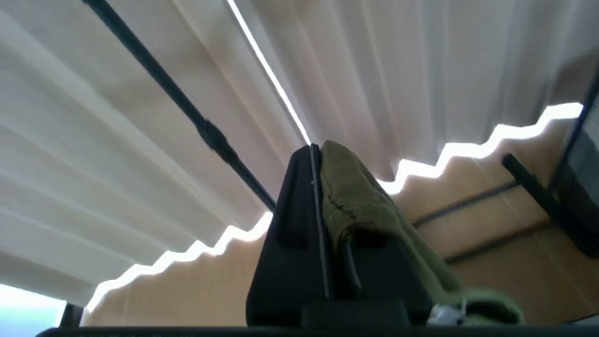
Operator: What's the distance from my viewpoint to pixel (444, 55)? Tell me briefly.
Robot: From where the picture was taken, pixel (444, 55) is about 816 mm away.
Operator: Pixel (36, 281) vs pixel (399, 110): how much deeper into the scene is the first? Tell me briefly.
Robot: The camera's distance to pixel (36, 281) is greater than its distance to pixel (399, 110) by 284 mm.
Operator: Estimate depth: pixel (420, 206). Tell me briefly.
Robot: Pixel (420, 206) appears at a camera distance of 1090 mm.
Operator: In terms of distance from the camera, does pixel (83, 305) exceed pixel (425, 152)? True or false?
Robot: true
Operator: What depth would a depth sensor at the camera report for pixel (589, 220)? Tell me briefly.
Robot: The distance between the lens and pixel (589, 220) is 824 mm.
